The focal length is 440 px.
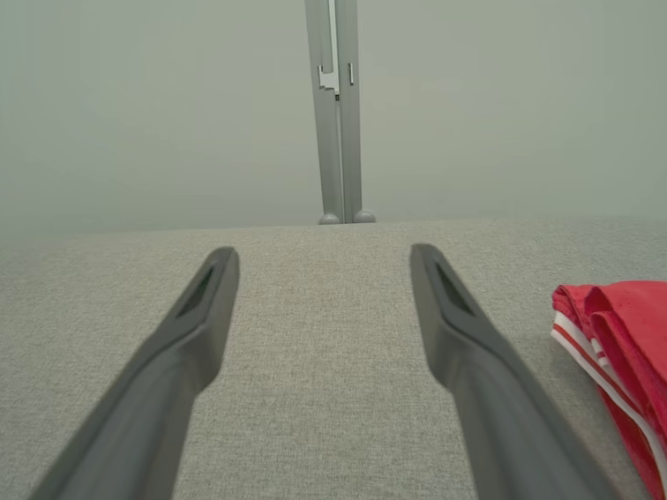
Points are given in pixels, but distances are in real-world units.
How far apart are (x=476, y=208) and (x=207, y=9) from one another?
1.854 feet

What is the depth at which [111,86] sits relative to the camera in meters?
0.702

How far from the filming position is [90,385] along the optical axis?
29.2 cm

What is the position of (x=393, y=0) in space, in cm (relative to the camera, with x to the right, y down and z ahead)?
(9.1, -37.8, 63.7)

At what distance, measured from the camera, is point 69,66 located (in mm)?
687

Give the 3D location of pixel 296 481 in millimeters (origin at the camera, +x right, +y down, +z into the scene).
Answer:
(-20, 122, 234)

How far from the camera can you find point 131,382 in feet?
0.234

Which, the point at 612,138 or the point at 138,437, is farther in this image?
the point at 612,138

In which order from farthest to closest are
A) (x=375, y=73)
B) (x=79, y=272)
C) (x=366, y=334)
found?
(x=375, y=73), (x=79, y=272), (x=366, y=334)

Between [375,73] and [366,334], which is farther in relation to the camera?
[375,73]

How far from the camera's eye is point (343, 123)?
732 mm

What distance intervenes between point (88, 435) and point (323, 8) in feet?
2.302

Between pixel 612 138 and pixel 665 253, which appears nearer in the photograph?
pixel 665 253

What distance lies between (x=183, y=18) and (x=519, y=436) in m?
0.749

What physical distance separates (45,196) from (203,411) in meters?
0.753

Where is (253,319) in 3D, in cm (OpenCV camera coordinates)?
(-6.3, 5.4, 34.1)

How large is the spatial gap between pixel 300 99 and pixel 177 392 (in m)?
0.692

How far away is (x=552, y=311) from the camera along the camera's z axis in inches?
13.32

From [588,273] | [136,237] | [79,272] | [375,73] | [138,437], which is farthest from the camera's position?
[375,73]

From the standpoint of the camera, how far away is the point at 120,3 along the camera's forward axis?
63.7cm

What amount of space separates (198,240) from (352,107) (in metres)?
0.377

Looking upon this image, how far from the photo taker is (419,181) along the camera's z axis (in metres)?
0.778

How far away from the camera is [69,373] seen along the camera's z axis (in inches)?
11.86
